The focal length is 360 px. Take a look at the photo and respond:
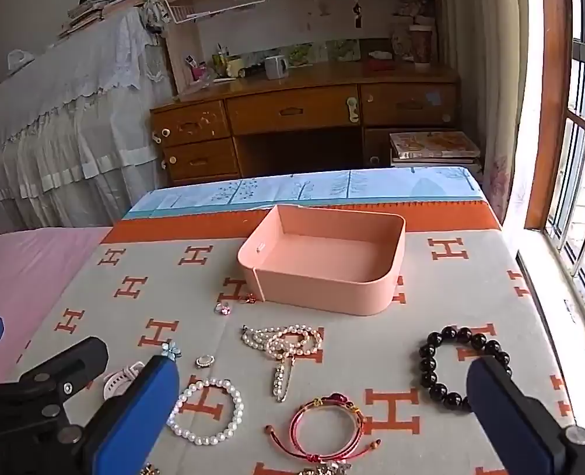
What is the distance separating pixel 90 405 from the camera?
12.33 inches

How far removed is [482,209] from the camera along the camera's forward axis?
474 mm

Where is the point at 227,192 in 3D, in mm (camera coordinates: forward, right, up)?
(665, -123, 85)

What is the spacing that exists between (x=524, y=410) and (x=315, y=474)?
213 mm

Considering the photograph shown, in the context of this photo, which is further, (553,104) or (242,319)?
(553,104)

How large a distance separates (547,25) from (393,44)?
0.833m

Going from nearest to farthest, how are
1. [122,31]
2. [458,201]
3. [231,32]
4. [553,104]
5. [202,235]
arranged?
[458,201]
[202,235]
[553,104]
[122,31]
[231,32]

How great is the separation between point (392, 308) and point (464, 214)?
0.211m

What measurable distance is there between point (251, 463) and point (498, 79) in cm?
81.9

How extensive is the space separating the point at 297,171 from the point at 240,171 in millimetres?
362

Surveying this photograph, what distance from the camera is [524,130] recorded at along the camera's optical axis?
0.633m

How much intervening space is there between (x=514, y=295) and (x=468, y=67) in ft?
3.182

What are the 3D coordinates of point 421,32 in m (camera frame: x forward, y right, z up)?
(1.110, 0.463, 0.776)

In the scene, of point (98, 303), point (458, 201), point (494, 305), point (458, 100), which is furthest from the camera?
point (458, 100)

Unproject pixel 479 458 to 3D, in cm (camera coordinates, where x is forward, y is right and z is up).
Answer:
(20.7, 14.0, -16.9)

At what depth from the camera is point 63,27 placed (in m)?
1.367

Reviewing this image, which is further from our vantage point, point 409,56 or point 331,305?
point 409,56

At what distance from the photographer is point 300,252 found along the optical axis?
1.516ft

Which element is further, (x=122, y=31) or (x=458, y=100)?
(x=122, y=31)

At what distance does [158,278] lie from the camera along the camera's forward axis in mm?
476

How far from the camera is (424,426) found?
24.3cm

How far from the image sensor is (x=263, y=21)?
1.499 m

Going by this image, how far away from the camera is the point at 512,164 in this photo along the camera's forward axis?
69.3cm
